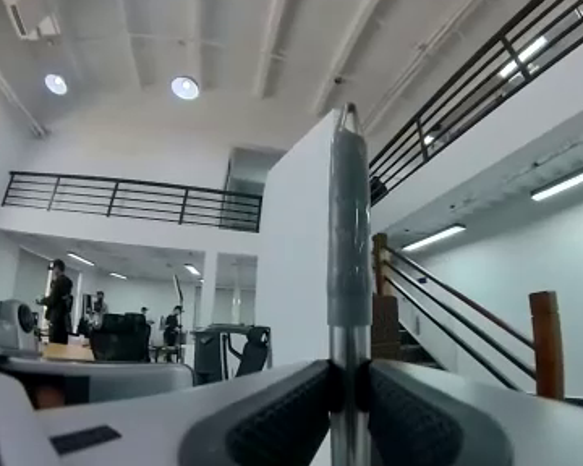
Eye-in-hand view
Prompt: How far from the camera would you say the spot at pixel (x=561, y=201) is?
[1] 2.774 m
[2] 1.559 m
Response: [2] 1.559 m

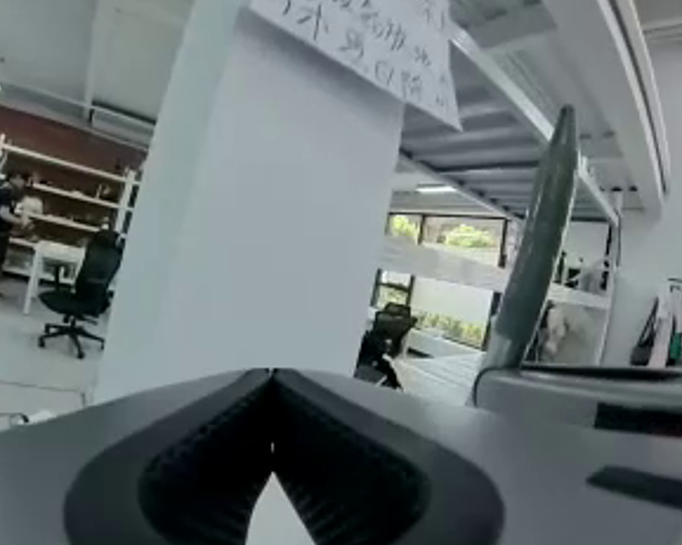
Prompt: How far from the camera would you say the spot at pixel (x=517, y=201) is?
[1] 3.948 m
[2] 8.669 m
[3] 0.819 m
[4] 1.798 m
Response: [4] 1.798 m

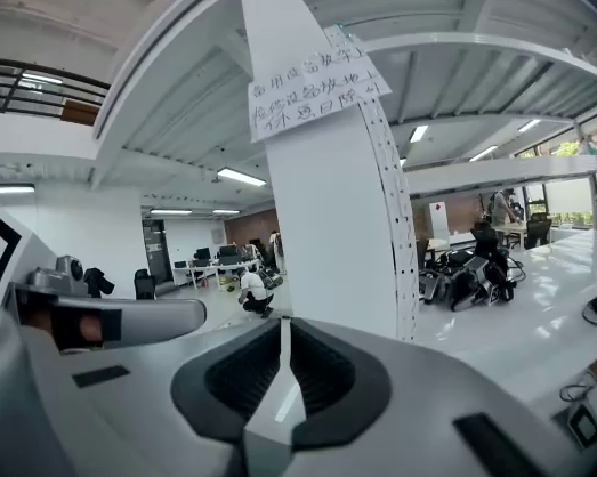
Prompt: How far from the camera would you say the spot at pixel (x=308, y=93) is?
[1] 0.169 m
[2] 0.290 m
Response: [2] 0.290 m

